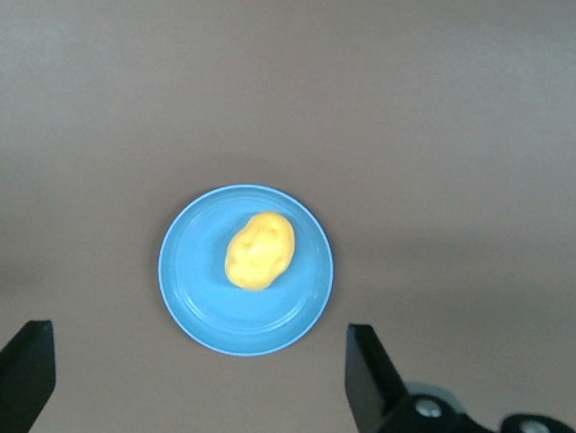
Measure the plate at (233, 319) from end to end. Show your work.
True size: about 19.8 cm
Opposite edges: (159, 270), (332, 270)
Size in the image = 332 - 159 = 173 px
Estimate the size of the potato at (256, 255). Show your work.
True size: about 9.2 cm
Opposite edges: (231, 281), (290, 222)
Size in the image = sqrt((290 - 231)^2 + (281 - 222)^2) = 83 px
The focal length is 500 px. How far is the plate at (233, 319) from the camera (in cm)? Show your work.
Depth = focal length * true size / size in the image = 500 * 19.8 / 173 = 57.2 cm
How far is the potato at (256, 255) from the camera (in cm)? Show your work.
Depth = focal length * true size / size in the image = 500 * 9.2 / 83 = 55.4 cm
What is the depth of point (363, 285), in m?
0.59
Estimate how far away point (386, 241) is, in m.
0.59
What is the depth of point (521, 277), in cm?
59.0
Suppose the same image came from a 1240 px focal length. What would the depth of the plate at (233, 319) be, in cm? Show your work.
Depth = focal length * true size / size in the image = 1240 * 19.8 / 173 = 141.9 cm
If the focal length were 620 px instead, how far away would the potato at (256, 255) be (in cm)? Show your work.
Depth = focal length * true size / size in the image = 620 * 9.2 / 83 = 68.7 cm
